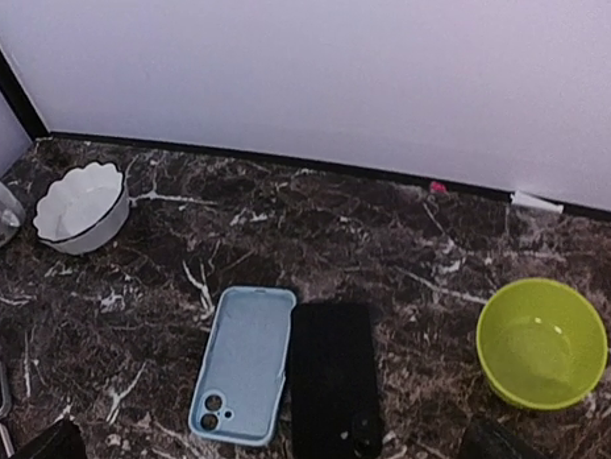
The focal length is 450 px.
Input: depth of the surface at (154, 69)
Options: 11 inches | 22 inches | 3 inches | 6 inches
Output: 22 inches
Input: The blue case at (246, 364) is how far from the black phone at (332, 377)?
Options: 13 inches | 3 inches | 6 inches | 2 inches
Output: 3 inches
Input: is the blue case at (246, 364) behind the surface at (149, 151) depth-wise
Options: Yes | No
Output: No
